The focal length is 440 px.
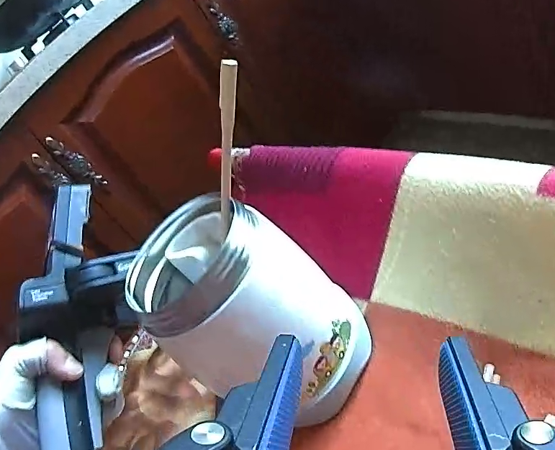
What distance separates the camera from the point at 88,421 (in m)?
0.25

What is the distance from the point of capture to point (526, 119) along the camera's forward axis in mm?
963

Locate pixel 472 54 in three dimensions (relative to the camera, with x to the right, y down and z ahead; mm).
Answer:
(445, -412, 923)

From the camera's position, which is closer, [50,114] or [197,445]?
[197,445]

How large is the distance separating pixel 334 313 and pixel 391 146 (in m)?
1.04

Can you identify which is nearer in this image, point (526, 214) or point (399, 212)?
point (526, 214)

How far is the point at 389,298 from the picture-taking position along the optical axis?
0.912 feet

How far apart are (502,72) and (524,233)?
871mm

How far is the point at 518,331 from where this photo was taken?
0.682 feet

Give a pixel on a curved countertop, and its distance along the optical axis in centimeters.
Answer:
(86, 14), 67.4 centimeters

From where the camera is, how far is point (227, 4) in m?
0.83

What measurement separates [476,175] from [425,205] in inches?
1.53

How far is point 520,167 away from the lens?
226mm

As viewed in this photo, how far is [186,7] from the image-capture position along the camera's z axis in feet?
2.59

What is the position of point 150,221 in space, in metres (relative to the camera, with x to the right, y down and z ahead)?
(-0.250, -0.009, 0.850)

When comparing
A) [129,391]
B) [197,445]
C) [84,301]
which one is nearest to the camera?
[197,445]

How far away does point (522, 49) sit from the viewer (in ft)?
2.66

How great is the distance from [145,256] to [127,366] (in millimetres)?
221
